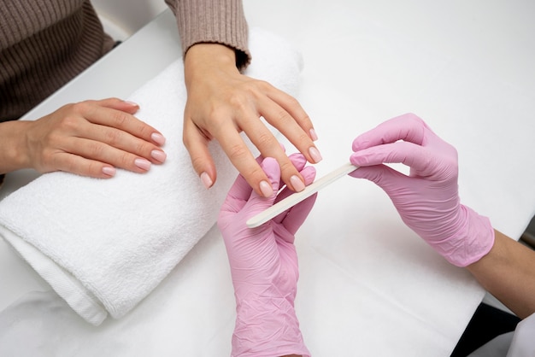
Operator: The white manicure stick is how far from the camera? Roughly is fine. Don't use digits.
Robot: forty-six centimetres
Operator: Camera distance of the pink latex glove near <424, 187>? Roughly is fine. Don't use digits.
Robot: fifty-one centimetres
Operator: I need the actual distance from the point at <208, 1> to the white manicure stick near <299, 196>, not the on-screen one. Roughly is fine. Don't use digits.
Robot: twenty-nine centimetres
Operator: Tell me which of the point at <506, 256> and the point at <20, 86> is more distant from the lens.
Robot: the point at <20, 86>
Operator: the depth at the point at <208, 1>? Roughly is fine. Don't use digits.
Robot: sixty centimetres
Operator: Please report the distance between the lens and the point at <146, 257>. Roughly is fine. Don't use digits.
Robot: fifty centimetres
Operator: Say how far the pink latex glove near <424, 187> is from the point at <506, 256>. Roughly is fine. Don't use digits.
Robot: twelve centimetres
Operator: Say how far the point at <146, 257> is from the point at <20, 86>. Roughly is fine. Don't use digits.
Robot: thirty-four centimetres
